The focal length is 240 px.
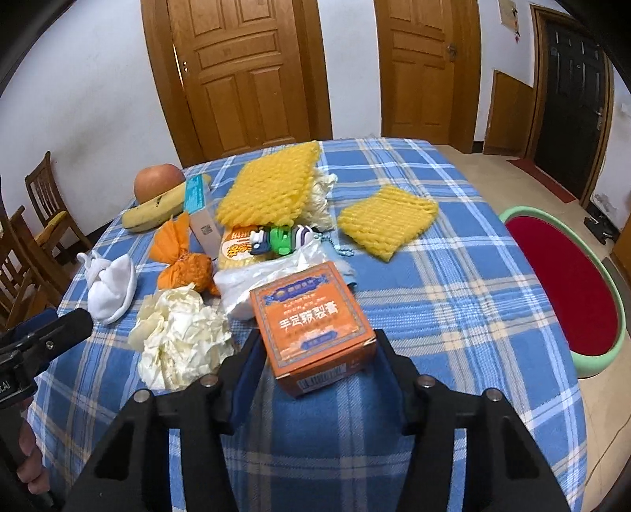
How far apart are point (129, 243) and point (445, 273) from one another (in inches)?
13.83

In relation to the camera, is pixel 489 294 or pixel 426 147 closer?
pixel 489 294

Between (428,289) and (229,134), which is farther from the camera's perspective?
(229,134)

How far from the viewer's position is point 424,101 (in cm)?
148.2

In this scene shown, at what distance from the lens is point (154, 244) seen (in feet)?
0.548

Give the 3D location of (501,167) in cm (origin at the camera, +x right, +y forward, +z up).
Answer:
(165.5, 152.6, 95.1)

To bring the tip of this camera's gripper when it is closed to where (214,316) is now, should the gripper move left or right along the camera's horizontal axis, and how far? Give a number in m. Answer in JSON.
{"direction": "left", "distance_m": 0.051}

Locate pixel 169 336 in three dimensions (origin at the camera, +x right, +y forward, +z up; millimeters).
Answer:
(-73, 102, -31)

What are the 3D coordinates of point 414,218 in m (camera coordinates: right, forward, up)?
(0.082, 0.186, 0.046)

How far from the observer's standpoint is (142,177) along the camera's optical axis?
0.244 m

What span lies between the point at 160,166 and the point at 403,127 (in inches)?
78.11

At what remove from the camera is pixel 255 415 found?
11.4cm

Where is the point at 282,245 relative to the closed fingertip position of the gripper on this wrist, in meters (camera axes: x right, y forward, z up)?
(-0.024, 0.032, 0.055)

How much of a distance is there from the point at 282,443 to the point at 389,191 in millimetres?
214

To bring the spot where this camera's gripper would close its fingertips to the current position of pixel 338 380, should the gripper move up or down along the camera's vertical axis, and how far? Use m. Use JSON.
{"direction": "down", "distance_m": 0.022}

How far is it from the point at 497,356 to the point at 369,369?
86mm

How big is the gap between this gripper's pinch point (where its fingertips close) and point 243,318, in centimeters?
4.6

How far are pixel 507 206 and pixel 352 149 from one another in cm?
143.1

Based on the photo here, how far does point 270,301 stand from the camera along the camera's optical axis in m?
0.112

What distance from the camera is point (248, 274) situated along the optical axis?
0.469 feet

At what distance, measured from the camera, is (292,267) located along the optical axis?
5.52 inches

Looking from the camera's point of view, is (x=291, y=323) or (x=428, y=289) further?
(x=428, y=289)

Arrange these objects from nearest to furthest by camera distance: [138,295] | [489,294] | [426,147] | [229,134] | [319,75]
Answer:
[489,294] → [138,295] → [426,147] → [319,75] → [229,134]

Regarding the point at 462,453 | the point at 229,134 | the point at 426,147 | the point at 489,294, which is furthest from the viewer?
the point at 229,134

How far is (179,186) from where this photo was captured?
25.1 cm

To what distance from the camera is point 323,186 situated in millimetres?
206

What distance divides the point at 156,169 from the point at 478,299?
1.253 ft
